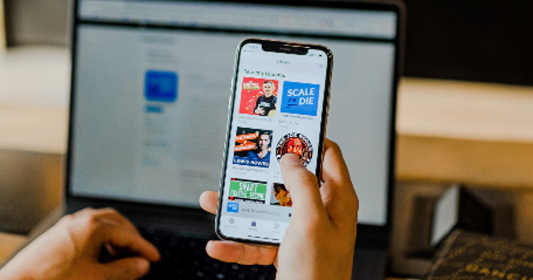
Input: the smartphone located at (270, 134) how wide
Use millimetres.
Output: 67 mm
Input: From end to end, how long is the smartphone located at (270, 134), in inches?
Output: 5.5 in
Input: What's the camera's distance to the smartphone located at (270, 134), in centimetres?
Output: 46.6 cm
